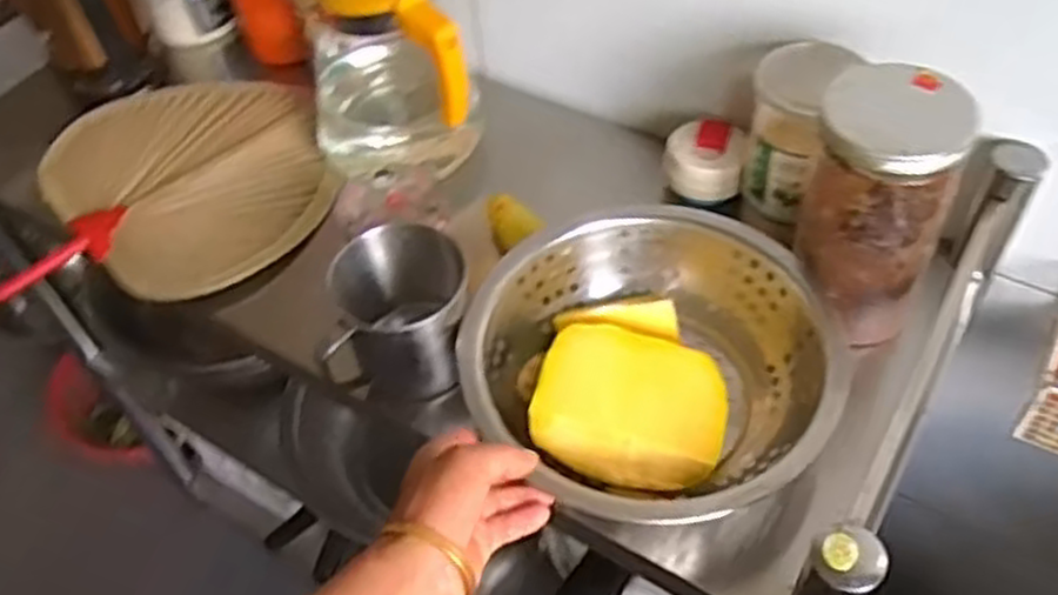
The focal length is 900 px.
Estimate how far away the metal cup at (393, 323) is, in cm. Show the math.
Endpoints: (397, 222), (397, 399)
True size ≈ 13.6 cm
Apparent size = 399 - 222 = 177 px
Depth = focal length * true size / apparent size = 900 * 13.6 / 177 = 69.2 cm
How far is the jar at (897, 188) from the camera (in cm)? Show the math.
Endpoints: (943, 72), (850, 346)
True size ≈ 20.8 cm
Apparent size = sqrt((943 - 850)^2 + (346 - 72)^2) = 289 px
Depth = focal length * true size / apparent size = 900 * 20.8 / 289 = 64.8 cm
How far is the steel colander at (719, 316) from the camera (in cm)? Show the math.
Endpoints: (456, 364), (852, 364)
True size ≈ 29.6 cm
Apparent size = 852 - 456 = 396 px
Depth = focal length * true size / apparent size = 900 * 29.6 / 396 = 67.3 cm
